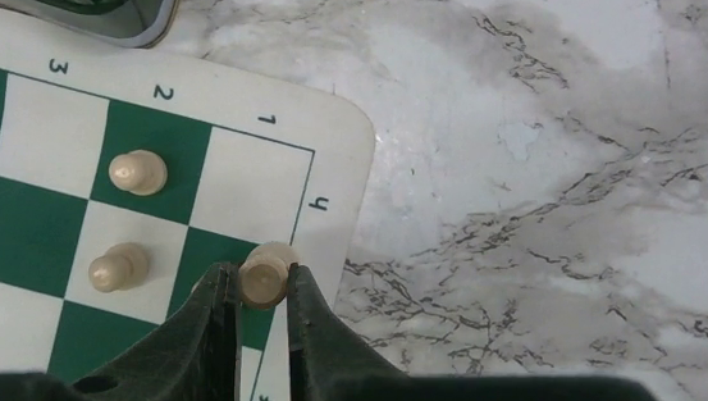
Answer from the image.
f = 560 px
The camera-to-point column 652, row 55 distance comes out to 8.6 inches.
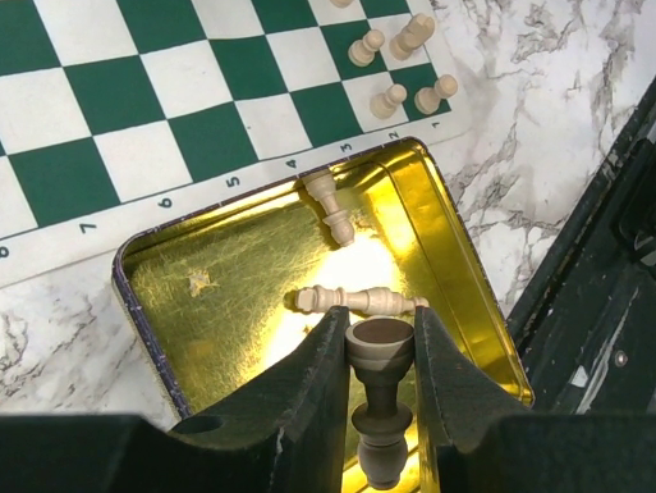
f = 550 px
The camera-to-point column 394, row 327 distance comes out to 5.3 inches.
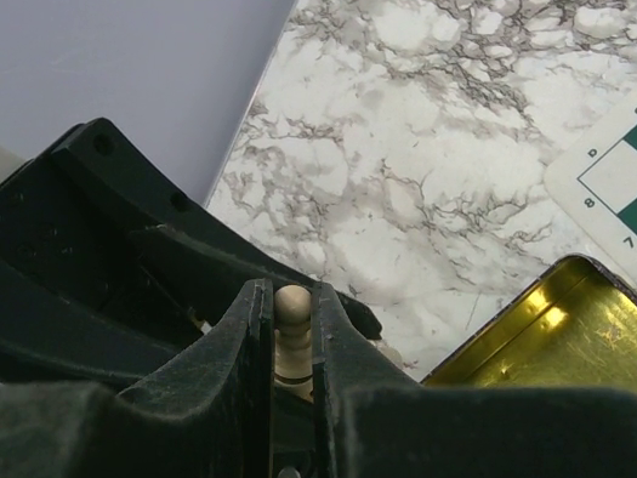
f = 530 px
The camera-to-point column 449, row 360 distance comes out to 13.2 inches.
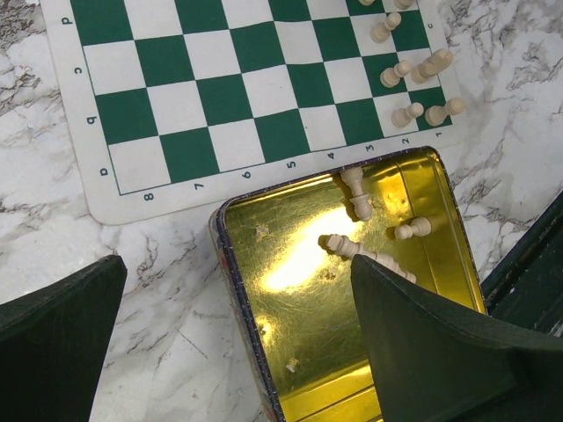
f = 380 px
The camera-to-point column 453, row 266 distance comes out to 11.9 inches.
